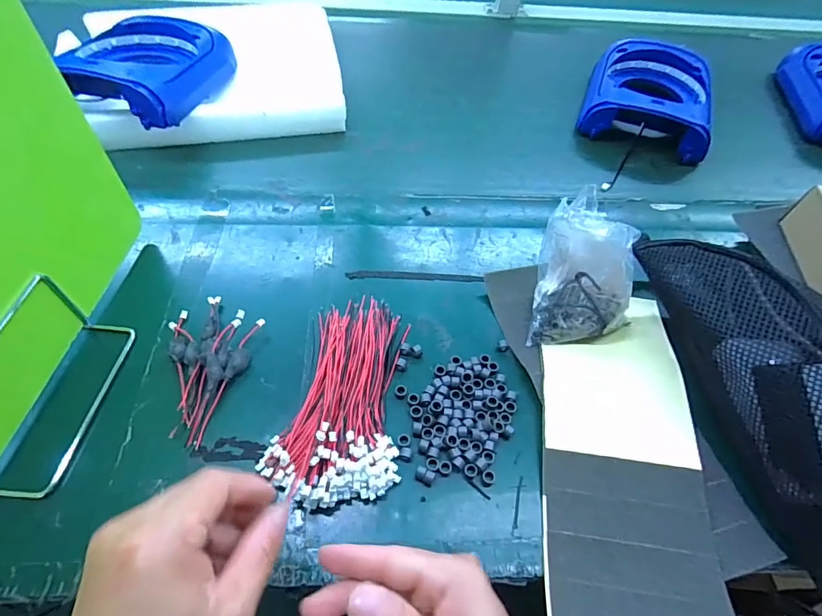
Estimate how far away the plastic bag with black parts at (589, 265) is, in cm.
41.9
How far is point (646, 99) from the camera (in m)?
0.632
